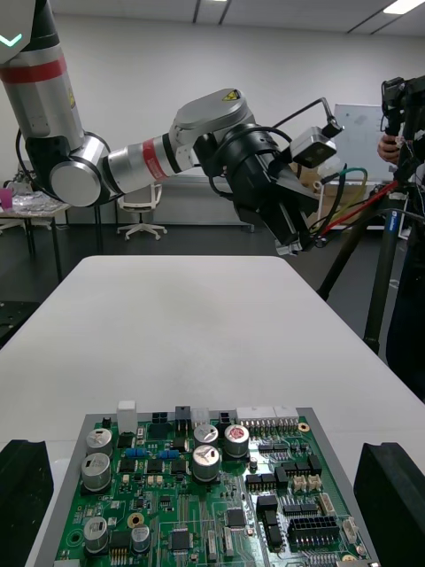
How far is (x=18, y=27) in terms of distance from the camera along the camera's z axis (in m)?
0.31

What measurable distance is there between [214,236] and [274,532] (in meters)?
4.86

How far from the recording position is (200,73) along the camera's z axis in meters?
4.93

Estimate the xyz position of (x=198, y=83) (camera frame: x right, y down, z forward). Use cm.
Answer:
(-12.6, -289.0, 497.2)

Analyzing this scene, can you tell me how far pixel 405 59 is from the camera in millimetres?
5134

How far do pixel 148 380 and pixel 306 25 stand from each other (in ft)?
19.14

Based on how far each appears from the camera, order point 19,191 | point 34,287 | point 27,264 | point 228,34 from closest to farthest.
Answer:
point 34,287 < point 19,191 < point 27,264 < point 228,34

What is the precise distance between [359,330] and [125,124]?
4348 millimetres

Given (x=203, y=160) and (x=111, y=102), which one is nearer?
(x=203, y=160)

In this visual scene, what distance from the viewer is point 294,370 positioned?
1.998ft

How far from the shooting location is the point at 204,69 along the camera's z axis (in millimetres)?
4925

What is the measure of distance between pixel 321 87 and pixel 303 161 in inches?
222.96

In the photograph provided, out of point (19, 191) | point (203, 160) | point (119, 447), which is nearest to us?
point (119, 447)

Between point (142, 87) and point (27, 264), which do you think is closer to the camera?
point (27, 264)

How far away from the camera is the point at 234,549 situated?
0.19m

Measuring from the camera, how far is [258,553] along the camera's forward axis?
190mm

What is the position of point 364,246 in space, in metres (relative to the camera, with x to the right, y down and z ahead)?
(2.095, -0.505, 4.635)

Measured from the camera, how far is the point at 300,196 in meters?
0.44

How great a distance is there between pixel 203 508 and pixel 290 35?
239.34 inches

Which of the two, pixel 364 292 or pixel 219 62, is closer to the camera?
pixel 364 292

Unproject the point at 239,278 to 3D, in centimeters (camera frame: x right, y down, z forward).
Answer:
(9.7, -1.8, 105.9)

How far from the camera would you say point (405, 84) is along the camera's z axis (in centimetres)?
95.6

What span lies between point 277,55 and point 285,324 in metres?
5.43
